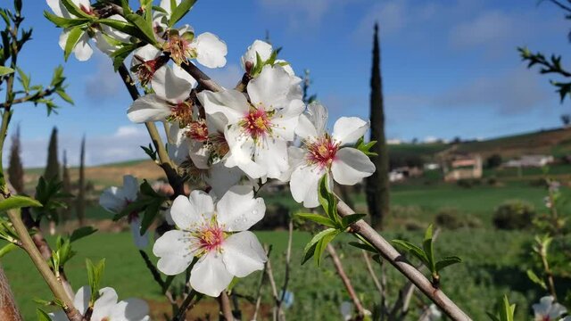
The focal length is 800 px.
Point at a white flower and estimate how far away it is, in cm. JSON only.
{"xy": [212, 239], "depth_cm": 27.5}
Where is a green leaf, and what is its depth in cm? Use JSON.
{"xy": [429, 250], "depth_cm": 27.4}
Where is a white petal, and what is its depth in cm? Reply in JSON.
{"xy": [272, 88], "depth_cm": 27.3}
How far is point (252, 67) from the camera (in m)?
0.28
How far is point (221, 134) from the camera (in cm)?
27.3
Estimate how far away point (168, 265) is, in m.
0.27
